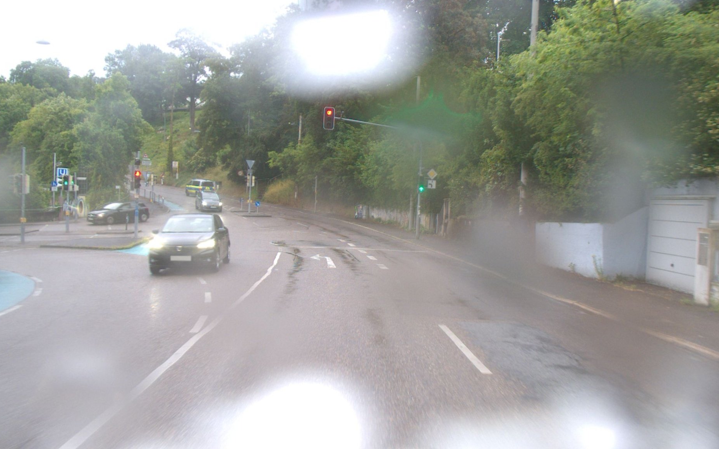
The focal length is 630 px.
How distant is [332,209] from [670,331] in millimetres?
49894

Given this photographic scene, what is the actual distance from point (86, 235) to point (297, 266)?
21.7 meters

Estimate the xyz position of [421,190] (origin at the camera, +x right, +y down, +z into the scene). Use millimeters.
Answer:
(3206, -1685, 32405)

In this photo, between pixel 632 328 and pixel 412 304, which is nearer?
pixel 632 328

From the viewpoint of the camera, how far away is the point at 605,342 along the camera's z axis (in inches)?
352

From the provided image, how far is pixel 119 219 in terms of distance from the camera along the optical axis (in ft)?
139

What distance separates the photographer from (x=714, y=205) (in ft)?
45.6

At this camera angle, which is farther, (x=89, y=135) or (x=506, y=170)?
(x=89, y=135)

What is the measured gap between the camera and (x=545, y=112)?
71.7ft

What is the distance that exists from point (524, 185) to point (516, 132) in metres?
1.83

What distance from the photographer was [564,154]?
1819 centimetres

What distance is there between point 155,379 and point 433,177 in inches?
1077

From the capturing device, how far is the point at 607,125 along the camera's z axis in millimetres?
17172

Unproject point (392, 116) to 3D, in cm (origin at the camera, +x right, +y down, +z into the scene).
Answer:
(278, -879, 5309)

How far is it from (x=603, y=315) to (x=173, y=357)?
828 cm

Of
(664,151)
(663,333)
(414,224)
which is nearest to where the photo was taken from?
(663,333)

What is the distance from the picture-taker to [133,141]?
190 ft

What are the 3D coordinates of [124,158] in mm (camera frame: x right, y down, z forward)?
(-20540, -5468, 54780)

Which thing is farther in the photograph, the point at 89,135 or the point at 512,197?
the point at 89,135

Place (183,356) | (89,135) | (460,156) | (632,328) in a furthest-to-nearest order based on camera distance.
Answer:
(89,135)
(460,156)
(632,328)
(183,356)

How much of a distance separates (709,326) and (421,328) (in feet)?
16.3

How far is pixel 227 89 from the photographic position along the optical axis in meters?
79.4

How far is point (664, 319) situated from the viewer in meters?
11.0
